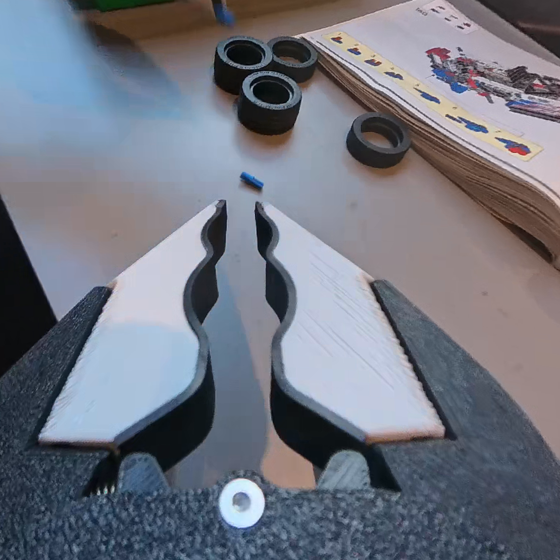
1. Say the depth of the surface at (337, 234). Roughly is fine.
About 25 cm from the camera.
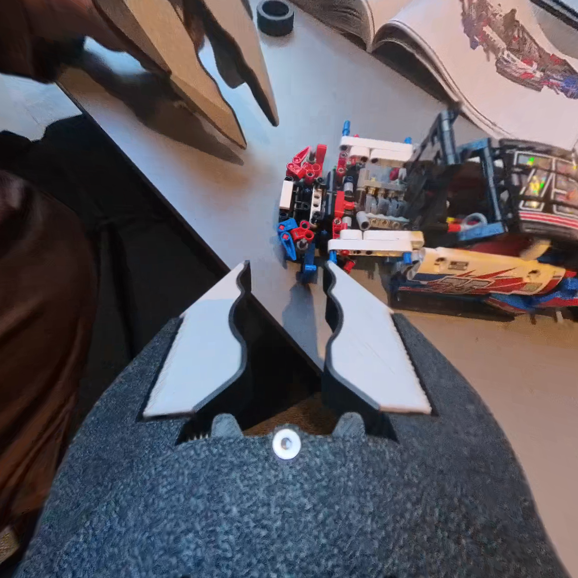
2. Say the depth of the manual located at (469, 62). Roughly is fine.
About 27 cm from the camera.
